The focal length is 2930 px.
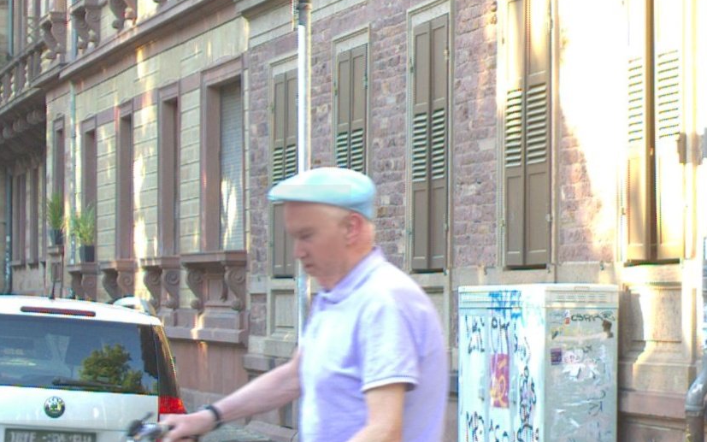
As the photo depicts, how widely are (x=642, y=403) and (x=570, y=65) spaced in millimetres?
3011

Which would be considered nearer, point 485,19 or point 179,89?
point 485,19

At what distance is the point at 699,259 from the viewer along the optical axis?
1800cm

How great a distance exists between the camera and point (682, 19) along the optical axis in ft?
60.4

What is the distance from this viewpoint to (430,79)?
24784 millimetres

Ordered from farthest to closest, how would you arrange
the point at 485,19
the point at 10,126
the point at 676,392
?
1. the point at 10,126
2. the point at 485,19
3. the point at 676,392

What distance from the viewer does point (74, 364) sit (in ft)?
53.2

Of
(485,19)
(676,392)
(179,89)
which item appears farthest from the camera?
(179,89)

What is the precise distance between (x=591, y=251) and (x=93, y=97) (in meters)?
25.6

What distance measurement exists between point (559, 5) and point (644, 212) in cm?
249

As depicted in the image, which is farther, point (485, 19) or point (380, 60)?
point (380, 60)

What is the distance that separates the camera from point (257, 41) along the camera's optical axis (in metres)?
32.0

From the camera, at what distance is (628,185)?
19.5 meters

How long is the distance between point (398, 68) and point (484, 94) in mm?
2965

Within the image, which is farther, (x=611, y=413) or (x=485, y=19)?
(x=485, y=19)

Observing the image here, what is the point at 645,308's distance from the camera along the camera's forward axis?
18.8 m

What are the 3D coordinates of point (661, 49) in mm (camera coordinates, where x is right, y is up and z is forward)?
(1935, 1074, 18446)

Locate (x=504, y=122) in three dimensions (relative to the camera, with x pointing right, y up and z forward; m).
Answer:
(1.16, 0.75, 22.39)

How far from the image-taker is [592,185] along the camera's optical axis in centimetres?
2019

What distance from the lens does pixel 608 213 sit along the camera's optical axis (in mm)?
19785

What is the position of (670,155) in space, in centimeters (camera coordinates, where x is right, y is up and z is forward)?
(199, 41, 1834)

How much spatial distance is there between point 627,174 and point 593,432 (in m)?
1.86

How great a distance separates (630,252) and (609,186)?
26.7 inches
